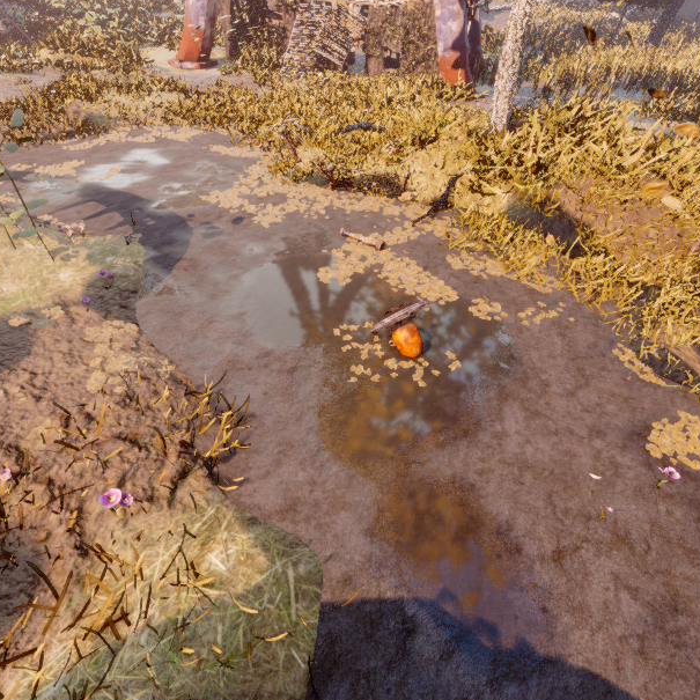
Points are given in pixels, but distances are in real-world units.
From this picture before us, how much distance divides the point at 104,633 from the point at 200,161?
40.5ft

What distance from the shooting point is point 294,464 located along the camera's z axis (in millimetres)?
4565

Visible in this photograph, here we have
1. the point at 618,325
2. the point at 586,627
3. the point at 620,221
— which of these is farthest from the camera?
the point at 620,221

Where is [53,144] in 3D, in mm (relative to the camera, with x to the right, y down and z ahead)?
(-9695, -6745, 11864)

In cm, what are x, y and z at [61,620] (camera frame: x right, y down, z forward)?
(-241, 226, 307)

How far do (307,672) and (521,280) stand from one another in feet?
24.6

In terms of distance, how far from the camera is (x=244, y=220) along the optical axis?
29.6 feet

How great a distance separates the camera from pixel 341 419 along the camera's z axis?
509 cm

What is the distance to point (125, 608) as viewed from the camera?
3.10 metres

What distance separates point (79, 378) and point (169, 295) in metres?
2.23

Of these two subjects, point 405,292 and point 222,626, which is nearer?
point 222,626

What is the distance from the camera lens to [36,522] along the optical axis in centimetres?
377

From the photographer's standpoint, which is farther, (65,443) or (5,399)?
(5,399)

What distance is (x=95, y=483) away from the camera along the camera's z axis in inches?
156

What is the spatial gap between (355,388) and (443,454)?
5.01 ft

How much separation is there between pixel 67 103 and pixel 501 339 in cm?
1654

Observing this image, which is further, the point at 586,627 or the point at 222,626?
the point at 586,627

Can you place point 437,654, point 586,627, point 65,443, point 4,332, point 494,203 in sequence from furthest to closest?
point 494,203 > point 4,332 > point 65,443 > point 586,627 > point 437,654

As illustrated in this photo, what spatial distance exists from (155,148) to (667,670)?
632 inches

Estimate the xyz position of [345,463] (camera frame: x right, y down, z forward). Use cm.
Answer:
(-6, 141, 463)

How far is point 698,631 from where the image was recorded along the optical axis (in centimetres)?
366

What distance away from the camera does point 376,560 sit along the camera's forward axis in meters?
3.88

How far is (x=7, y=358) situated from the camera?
17.0 feet
